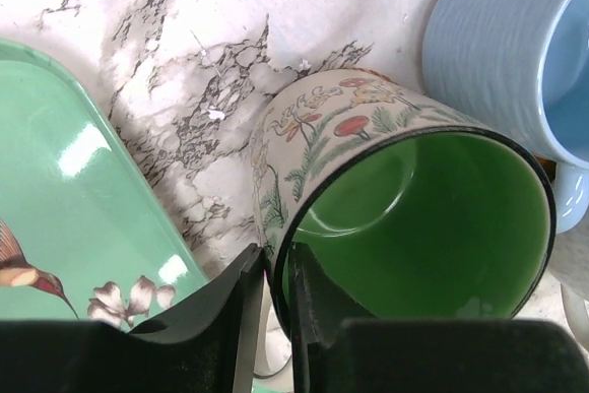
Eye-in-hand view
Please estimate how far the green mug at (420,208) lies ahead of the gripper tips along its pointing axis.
47 millimetres
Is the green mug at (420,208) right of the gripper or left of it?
right
